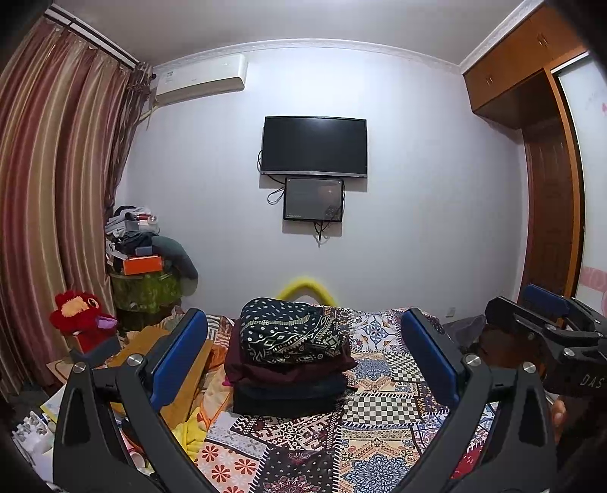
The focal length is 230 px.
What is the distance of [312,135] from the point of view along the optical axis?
141.2 cm

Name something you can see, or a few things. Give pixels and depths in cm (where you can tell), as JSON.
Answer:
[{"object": "red plush toy", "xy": [82, 317]}, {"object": "striped reddish curtains", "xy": [49, 182]}, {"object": "white air conditioner", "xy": [201, 78], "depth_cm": 131.6}, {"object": "black folded garment", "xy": [285, 398], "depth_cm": 39.0}, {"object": "wall", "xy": [404, 146], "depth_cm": 144.8}, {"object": "smaller dark screen", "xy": [313, 199], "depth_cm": 146.1}]

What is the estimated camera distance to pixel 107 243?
122.7 cm

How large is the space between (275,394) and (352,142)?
57.24 inches

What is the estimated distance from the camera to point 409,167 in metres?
1.465

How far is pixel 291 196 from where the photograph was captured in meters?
1.466

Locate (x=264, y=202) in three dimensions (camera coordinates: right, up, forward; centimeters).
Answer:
(-26.1, 27.7, 153.9)

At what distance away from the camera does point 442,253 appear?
1.527 meters

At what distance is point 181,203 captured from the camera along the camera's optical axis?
1556 mm

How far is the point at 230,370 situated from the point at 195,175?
5.024 feet

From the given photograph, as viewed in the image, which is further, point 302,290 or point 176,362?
point 302,290

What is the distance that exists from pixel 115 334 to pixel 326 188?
145.5cm

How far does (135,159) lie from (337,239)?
6.000ft

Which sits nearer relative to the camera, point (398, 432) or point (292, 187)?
point (398, 432)

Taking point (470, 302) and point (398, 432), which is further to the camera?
point (470, 302)

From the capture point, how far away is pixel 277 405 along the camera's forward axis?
1.330 ft

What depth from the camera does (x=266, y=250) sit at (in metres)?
1.573

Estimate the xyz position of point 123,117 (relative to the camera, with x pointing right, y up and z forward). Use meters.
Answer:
(-1.471, 1.034, 1.255)
